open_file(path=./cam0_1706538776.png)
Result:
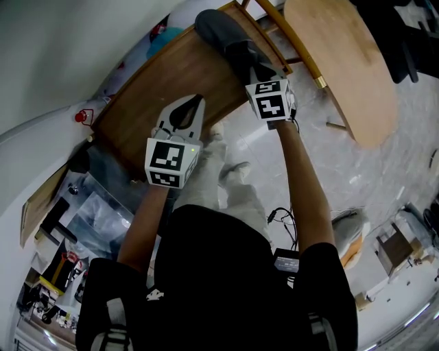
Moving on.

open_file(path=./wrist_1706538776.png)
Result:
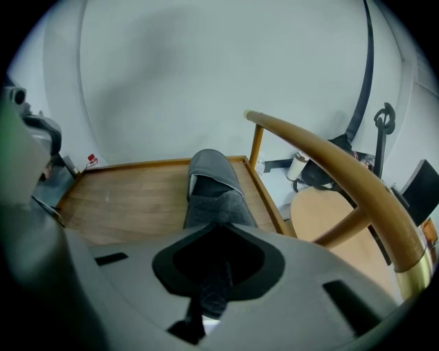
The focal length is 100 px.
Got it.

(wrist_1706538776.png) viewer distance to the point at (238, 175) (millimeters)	251
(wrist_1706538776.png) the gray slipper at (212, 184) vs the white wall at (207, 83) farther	white wall
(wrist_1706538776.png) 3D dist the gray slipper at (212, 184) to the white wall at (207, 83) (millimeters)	359
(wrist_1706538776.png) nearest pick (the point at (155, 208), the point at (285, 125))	point at (285, 125)
